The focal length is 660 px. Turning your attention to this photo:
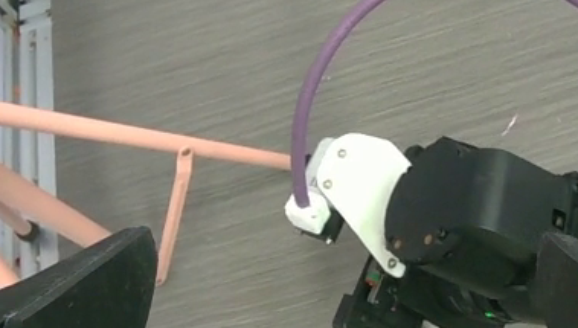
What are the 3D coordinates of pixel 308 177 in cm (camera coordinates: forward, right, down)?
(36.5, 1.2, 0.7)

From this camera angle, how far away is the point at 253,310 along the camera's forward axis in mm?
556

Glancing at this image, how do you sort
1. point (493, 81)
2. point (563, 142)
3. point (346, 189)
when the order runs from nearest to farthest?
point (346, 189), point (563, 142), point (493, 81)

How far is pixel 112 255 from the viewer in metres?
0.129

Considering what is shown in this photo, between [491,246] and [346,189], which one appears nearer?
[491,246]

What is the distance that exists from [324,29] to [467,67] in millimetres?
149

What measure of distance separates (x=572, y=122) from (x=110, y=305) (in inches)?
20.10

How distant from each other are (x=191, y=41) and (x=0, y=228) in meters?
0.260

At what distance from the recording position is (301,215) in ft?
1.175

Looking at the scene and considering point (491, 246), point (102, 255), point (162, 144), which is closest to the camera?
point (102, 255)

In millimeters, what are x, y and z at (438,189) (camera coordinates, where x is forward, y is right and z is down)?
(265, 61, 11)

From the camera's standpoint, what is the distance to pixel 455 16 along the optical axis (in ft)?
2.039

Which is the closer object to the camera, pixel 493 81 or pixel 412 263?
pixel 412 263

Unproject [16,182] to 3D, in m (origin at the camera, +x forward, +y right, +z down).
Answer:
(0.417, -0.164, 0.011)

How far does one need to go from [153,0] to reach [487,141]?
389 mm

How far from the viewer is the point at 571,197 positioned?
0.257 metres

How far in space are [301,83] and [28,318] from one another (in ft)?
1.804

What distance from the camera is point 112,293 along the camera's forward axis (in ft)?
0.416

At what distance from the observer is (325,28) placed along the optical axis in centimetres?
65.4

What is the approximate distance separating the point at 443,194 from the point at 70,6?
0.604 meters

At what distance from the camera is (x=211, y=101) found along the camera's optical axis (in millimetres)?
653

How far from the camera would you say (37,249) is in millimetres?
647
